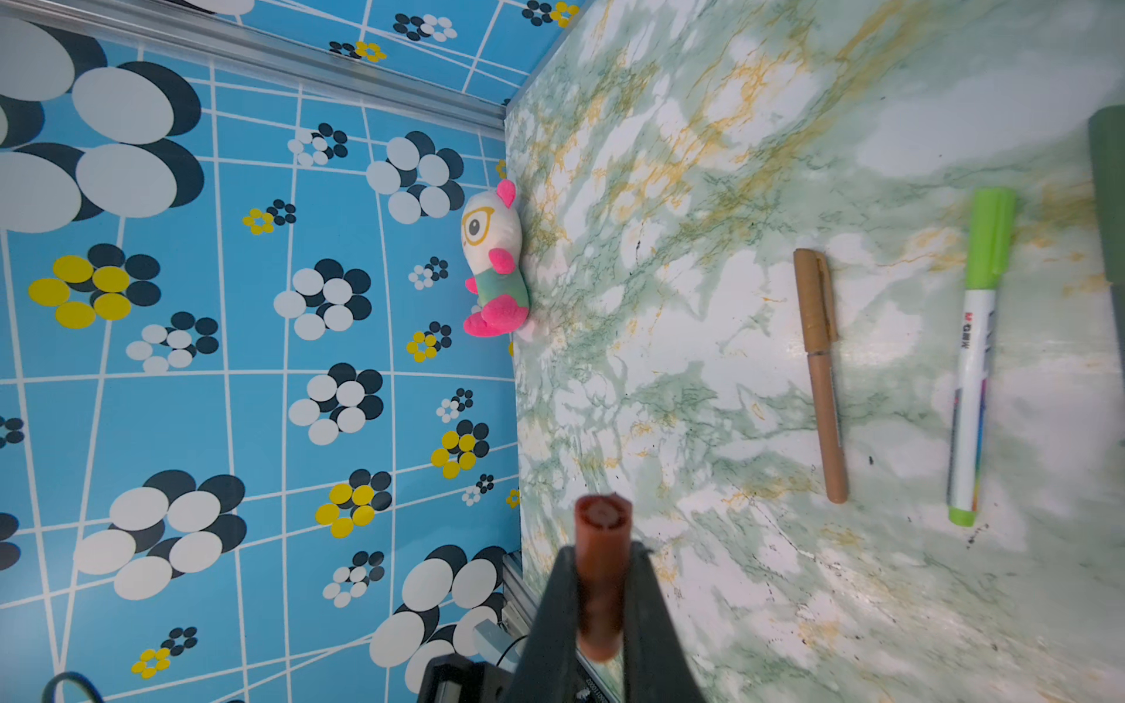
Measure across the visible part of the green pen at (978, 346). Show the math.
Physical size: about 13.9 cm
Edge pixels: (959, 525), (995, 188)
Apparent size = sqrt((995 - 959)^2 + (525 - 188)^2) = 339 px
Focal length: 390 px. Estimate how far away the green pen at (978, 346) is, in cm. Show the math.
Distance from the camera = focal length * physical size / apparent size = 390 * 13.9 / 339 = 16.0 cm
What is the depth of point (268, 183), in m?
0.52
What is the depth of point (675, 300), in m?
0.33
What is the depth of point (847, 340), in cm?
22.2
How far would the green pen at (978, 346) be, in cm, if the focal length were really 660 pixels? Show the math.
Distance from the camera = focal length * physical size / apparent size = 660 * 13.9 / 339 = 27.1 cm
